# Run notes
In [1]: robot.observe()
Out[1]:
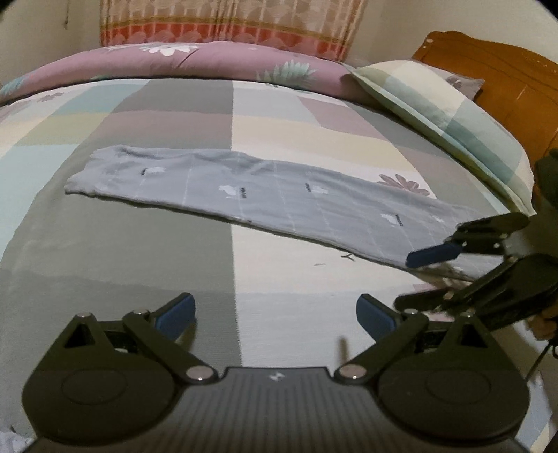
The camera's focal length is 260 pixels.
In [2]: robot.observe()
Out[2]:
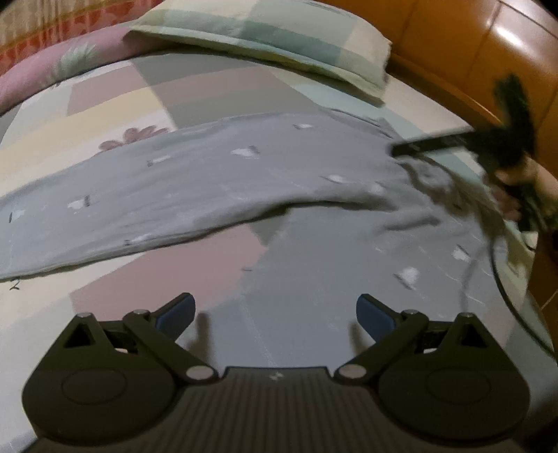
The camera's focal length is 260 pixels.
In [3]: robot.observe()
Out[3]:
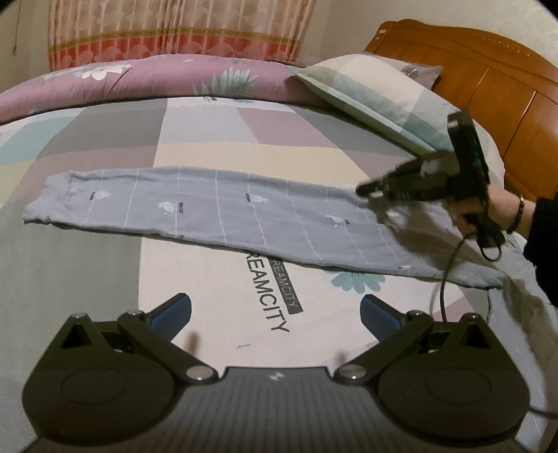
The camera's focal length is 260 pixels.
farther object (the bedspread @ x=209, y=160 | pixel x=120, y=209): the bedspread @ x=209, y=160
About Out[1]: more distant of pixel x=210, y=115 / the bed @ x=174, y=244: pixel x=210, y=115
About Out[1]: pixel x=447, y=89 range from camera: 593 mm
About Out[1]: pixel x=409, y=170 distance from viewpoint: 434 mm
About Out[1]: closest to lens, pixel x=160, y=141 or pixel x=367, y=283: pixel x=367, y=283
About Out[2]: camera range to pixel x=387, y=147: 337 mm
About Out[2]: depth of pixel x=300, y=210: 235 mm
